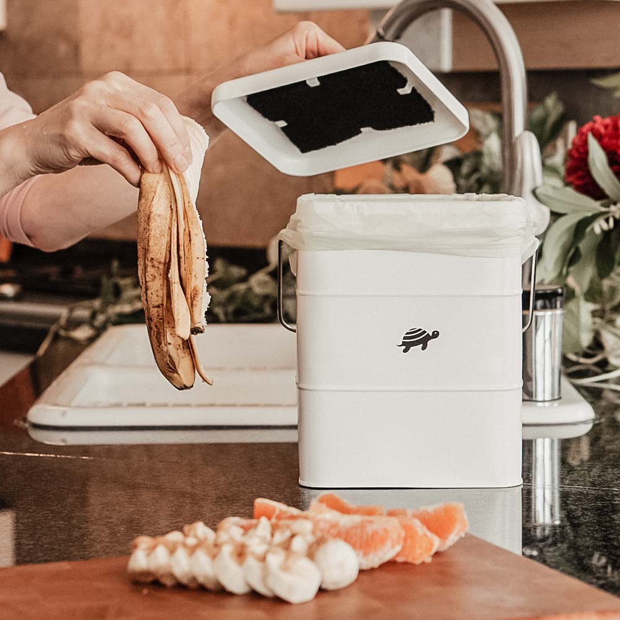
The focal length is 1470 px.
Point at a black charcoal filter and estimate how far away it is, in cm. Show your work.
Pixel: (343, 105)
Edge pixels: (254, 108), (423, 97)
Size in pixels = sqrt((423 - 254)**2 + (108 - 97)**2) = 169 px
True size ~ 14.4 cm
Distance from the camera = focal length * true size / size in pixels = 1470 * 14.4 / 169 = 125.3 cm
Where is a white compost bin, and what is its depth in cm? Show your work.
Pixel: (408, 338)
Edge pixels: (408, 197), (408, 485)
Size in pixels = 485 - 197 = 288 px
True size ~ 21.9 cm
Distance from the camera = focal length * true size / size in pixels = 1470 * 21.9 / 288 = 111.8 cm
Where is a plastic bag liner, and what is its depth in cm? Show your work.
Pixel: (413, 225)
Edge pixels: (289, 223), (534, 227)
Size in pixels = sqrt((534 - 289)**2 + (227 - 223)**2) = 245 px
True size ~ 18.4 cm
Distance from the camera = focal length * true size / size in pixels = 1470 * 18.4 / 245 = 110.4 cm
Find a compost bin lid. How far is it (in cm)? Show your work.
Pixel: (341, 110)
Edge pixels: (217, 116), (459, 103)
Size in pixels = sqrt((459 - 217)**2 + (116 - 103)**2) = 242 px
True size ~ 20.6 cm
Distance from the camera = focal length * true size / size in pixels = 1470 * 20.6 / 242 = 125.1 cm
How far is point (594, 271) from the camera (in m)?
1.57
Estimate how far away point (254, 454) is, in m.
1.28
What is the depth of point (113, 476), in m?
1.22
